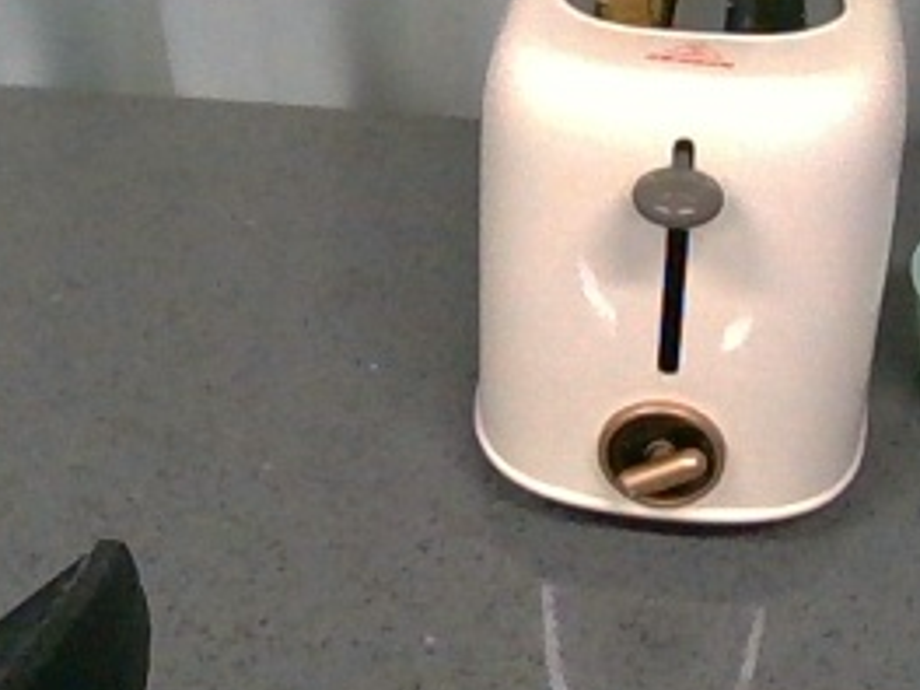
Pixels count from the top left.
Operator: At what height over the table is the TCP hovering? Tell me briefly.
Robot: The fingertips are 23.6 cm off the table.
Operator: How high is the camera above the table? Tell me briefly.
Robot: The camera is 30.7 cm above the table.
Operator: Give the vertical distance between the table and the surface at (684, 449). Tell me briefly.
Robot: Relative to the table, the height of the surface at (684, 449) is 5.0 cm.
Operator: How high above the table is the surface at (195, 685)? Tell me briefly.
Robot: Measured up from the table, the surface at (195, 685) is at 0.0 cm.
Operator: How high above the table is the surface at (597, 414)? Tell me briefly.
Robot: The surface at (597, 414) is 5.6 cm above the table.
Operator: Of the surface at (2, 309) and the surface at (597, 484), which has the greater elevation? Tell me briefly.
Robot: Of the surface at (2, 309) and the surface at (597, 484), the surface at (597, 484) is higher.
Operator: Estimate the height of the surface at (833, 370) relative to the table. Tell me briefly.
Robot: The surface at (833, 370) is 7.1 cm above the table.
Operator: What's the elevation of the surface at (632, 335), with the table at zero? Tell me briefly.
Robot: The surface at (632, 335) is 8.6 cm above the table.
